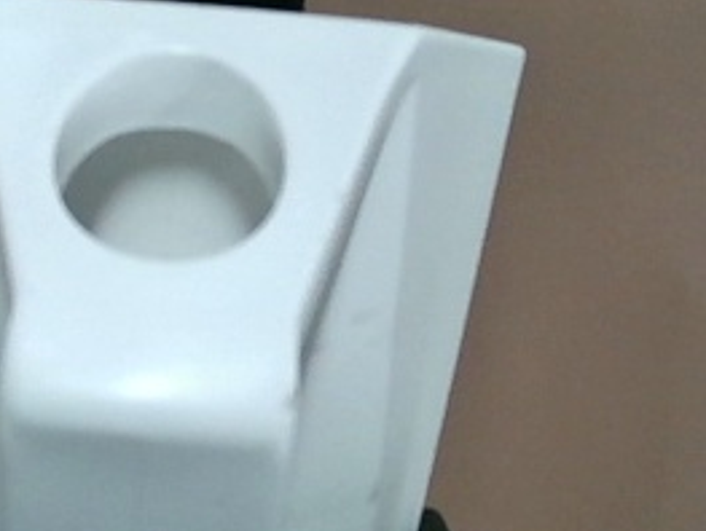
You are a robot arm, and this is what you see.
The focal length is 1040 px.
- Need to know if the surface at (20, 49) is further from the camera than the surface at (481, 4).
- no
